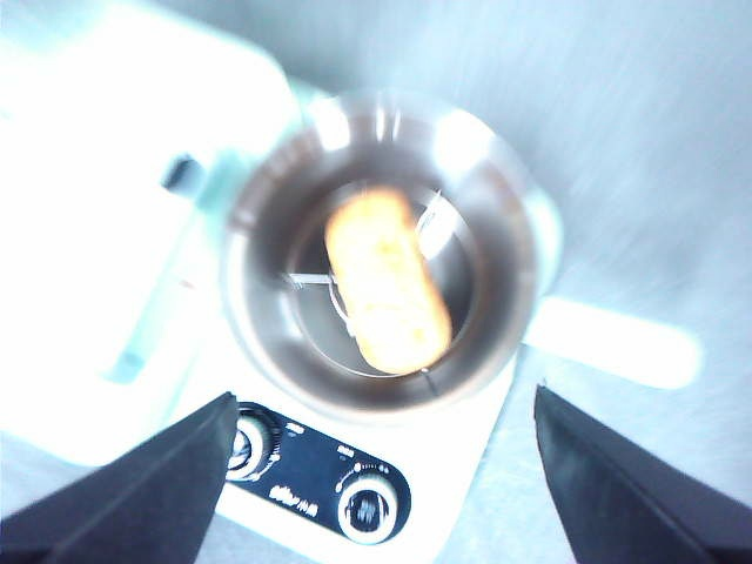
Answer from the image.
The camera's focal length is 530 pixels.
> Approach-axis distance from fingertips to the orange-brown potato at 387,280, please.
About 129 mm, forward only.
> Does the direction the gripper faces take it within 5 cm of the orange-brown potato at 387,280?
Yep
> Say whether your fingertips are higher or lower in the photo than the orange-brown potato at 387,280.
The fingertips are lower in the photo.
